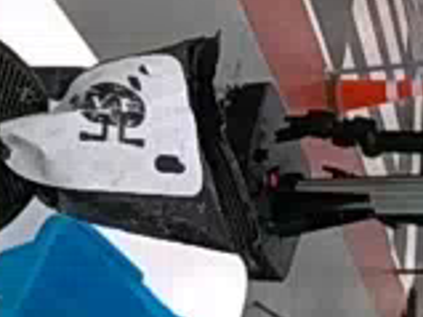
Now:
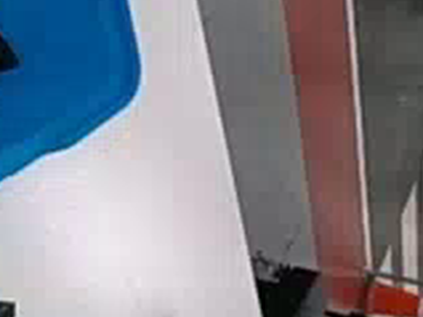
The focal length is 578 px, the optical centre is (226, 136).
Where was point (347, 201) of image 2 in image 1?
[289, 9]
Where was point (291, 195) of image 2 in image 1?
[225, 17]
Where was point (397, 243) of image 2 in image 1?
[354, 38]
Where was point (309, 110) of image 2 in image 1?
out of view
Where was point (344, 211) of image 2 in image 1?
[289, 20]
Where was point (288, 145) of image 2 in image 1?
out of view
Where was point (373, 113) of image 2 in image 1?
out of view
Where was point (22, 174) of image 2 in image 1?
out of view
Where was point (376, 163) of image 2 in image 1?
out of view
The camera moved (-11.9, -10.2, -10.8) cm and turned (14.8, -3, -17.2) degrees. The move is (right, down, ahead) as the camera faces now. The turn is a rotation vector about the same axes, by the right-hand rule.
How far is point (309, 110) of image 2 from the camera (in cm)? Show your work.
In image 1: out of view, so can't triangulate
Depth by eye ≈ 293.9 cm
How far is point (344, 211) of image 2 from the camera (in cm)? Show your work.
In image 1: (289, 20)
Lens distortion: small
With the camera's turn undone = (289, 20) rotated by (-14.8, 3, 17.2) degrees = (328, 197)
Disparity in x = 328 - 344 = -16 px
Pixels from centre = 328 - 226 = 102 px
Depth = (focal length × move right - pixels from centre × move ahead) / disparity = (578 × (-11.9) - 102 × (-10.8)) / (-16) = (-6878.2 - (-1101.6)) / (-16) = -5776.6 / (-16) = 361.0 cm
